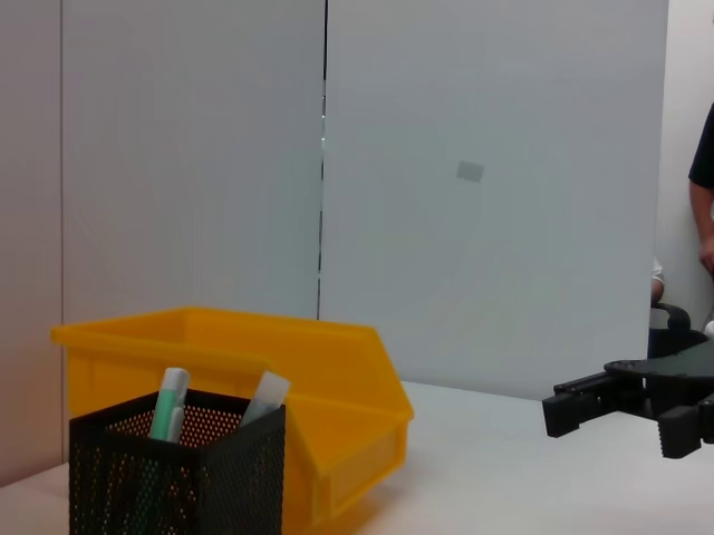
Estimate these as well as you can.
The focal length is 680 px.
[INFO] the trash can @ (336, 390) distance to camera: 52.2 cm
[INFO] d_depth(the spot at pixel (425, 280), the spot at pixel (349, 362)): 33.9 cm
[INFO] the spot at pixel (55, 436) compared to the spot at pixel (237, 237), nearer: the spot at pixel (55, 436)
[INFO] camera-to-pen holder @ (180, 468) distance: 27.8 cm
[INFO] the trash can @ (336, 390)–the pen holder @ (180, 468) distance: 25.1 cm
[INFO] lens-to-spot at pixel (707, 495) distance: 52.5 cm
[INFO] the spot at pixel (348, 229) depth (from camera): 89.3 cm
